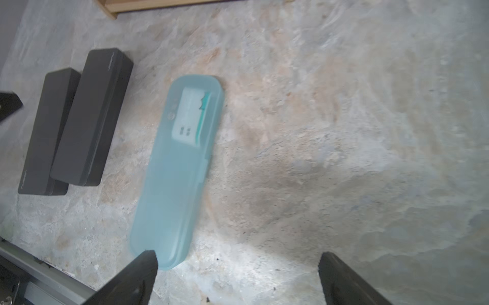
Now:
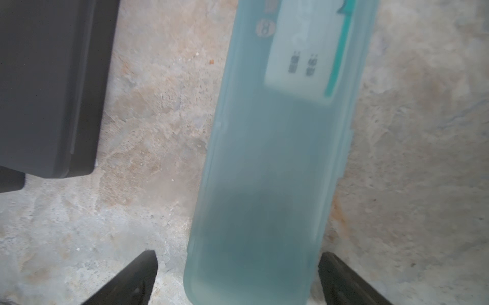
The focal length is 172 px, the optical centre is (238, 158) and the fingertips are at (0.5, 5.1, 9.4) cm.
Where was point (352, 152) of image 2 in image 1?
[216, 171]
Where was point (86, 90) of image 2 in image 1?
[100, 144]
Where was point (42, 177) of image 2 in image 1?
[74, 185]
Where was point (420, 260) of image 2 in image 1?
[247, 230]
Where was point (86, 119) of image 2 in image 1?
[98, 157]
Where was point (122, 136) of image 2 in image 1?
[115, 166]
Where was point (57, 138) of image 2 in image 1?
[83, 166]
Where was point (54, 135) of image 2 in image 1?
[82, 165]
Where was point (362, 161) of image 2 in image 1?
[221, 176]
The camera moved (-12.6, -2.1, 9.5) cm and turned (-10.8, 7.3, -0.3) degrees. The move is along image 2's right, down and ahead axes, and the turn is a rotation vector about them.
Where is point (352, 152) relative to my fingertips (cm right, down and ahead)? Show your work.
Match in image 1: (216, 171)
Lens distortion: small
Corrected for the turn = (216, 171) rotated by (10.8, -7.3, 0.3) degrees = (193, 138)
Parallax in x = 193 - 352 = -159 px
Pixels from centre = 193 - 238 = -45 px
Depth = (focal length * move right - pixels from centre * move ahead) / parallax = (172 * (-12.6) - (-45) * 9.5) / (-159) = (-2167.2 - (-427.5)) / (-159) = -1739.7 / (-159) = 10.9 cm
Right of the camera = (x - centre x) * depth / focal length = (352 - 238) * 10.9 / 172 = 7.2 cm
Down from the camera = (y - centre y) * depth / focal length = (152 - 158) * 10.9 / 172 = -0.4 cm
Offset = (right, down, depth) - fingertips = (7.2, -0.4, 10.9) - (0.5, 5.1, 9.4) = (6.7, -5.5, 1.5) cm
Is that point where the fingertips would close? no
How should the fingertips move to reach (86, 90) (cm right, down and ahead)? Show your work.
Match in image 1: (100, 144)
Lens distortion: small
Corrected for the turn = (100, 144) rotated by (10.8, -7.3, 0.3) degrees = (53, 105)
Parallax in x = 53 - 86 = -33 px
Pixels from centre = 53 - 238 = -185 px
Depth = (focal length * move right - pixels from centre * move ahead) / parallax = (172 * (-12.6) - (-185) * 9.5) / (-33) = (-2167.2 - (-1757.5)) / (-33) = -409.7 / (-33) = 12.4 cm
Right of the camera ~ -11.0 cm
Down from the camera ~ -4.6 cm
Offset = (right, down, depth) - fingertips = (-11.0, -4.6, 12.4) - (0.5, 5.1, 9.4) = (-11.5, -9.7, 3.0) cm
Is that point where the fingertips would close? no
